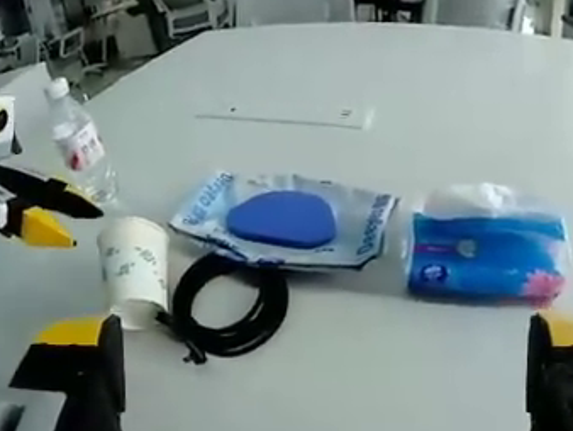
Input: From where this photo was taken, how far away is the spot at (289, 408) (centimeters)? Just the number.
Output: 24.6
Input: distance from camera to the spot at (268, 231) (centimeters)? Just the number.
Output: 35.6
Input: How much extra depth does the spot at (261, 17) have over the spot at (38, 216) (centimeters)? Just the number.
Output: 106.4
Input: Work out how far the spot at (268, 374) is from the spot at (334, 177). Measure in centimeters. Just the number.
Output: 25.4
